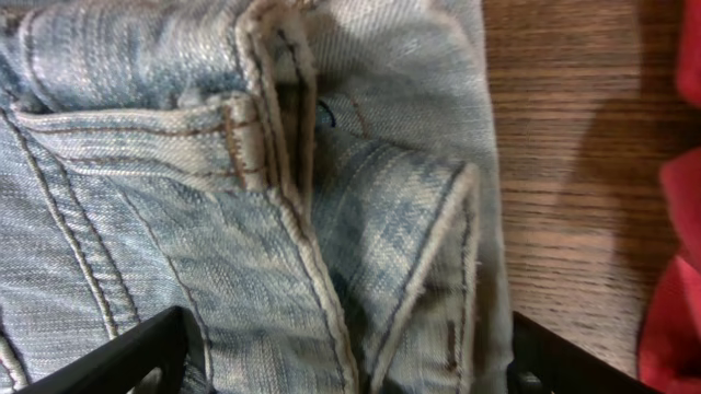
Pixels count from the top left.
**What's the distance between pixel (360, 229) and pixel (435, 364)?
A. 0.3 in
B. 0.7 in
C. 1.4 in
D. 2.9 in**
C.

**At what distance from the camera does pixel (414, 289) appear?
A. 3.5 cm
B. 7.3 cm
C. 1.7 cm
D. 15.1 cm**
B.

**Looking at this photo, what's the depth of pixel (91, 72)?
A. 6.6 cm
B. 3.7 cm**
A.

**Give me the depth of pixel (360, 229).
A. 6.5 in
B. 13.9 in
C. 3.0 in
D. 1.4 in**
C.

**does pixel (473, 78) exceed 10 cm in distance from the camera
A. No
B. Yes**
A.

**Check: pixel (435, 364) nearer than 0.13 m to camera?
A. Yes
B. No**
A.

